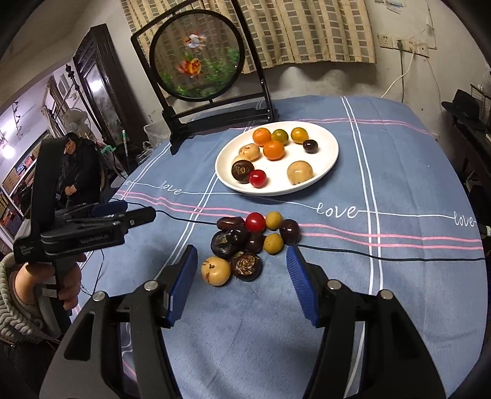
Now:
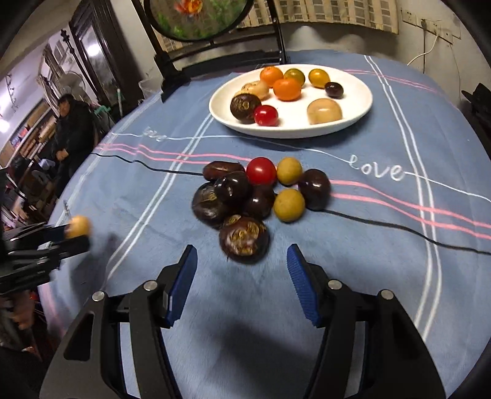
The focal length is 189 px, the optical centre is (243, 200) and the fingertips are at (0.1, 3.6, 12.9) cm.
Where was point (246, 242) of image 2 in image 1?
[247, 267]
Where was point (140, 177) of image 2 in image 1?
[165, 224]
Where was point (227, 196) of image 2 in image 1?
[234, 240]
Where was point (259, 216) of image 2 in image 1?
[255, 252]
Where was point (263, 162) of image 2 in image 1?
[256, 216]
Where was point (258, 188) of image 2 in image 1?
[254, 234]
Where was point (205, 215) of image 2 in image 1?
[220, 252]
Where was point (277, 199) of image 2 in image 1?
[266, 240]
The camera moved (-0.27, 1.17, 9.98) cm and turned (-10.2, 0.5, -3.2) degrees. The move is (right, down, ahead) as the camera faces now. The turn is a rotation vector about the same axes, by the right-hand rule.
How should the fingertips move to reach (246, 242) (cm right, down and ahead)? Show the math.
In image 1: (247, 267)
Lens distortion: too large to triangulate
Depth ≈ 14.2 cm
Right of the camera = (x − centre x) × depth / focal length = (246 − 243) × 14.2 / 189 = 0.2 cm
Down from the camera = (y − centre y) × depth / focal length = (242 − 200) × 14.2 / 189 = 3.2 cm
Offset = (right, down, depth) − fingertips = (0.2, 3.2, 14.2) − (0.1, 3.6, 12.9) = (0.1, -0.4, 1.3) cm
Between the fingers? maybe
